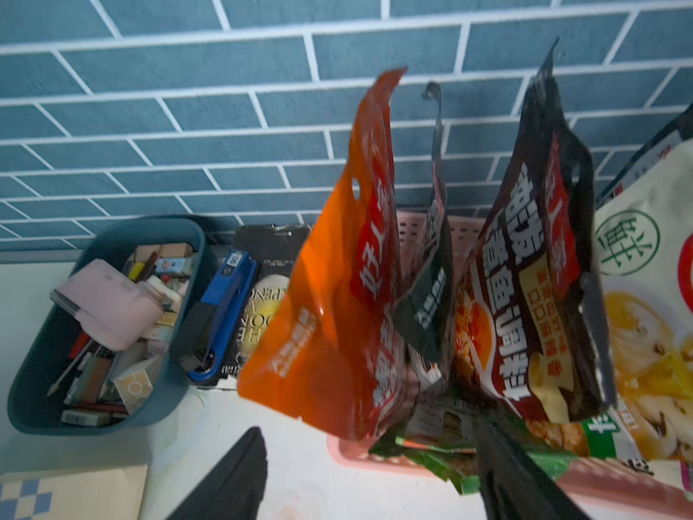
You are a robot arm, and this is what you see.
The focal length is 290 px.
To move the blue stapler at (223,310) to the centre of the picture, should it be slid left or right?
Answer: right
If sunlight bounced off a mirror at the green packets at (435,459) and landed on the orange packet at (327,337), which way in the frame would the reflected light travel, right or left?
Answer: left
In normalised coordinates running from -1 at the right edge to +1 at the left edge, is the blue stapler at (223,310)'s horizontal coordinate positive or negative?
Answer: positive
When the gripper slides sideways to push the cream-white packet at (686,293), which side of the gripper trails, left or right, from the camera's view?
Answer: left
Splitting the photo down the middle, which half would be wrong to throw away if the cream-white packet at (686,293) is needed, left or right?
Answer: right
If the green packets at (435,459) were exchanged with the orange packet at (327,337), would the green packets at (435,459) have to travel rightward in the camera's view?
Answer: no
